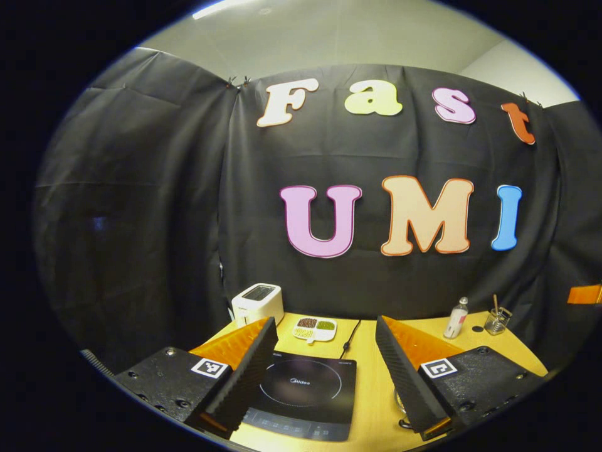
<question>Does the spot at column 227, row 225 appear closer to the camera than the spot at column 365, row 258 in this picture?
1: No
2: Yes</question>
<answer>1: No</answer>
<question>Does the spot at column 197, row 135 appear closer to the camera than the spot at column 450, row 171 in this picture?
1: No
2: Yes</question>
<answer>1: No</answer>
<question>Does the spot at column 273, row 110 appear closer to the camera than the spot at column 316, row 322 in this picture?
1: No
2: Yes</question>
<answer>1: No</answer>
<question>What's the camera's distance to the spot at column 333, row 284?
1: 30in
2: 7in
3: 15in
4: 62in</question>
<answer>1: 30in</answer>
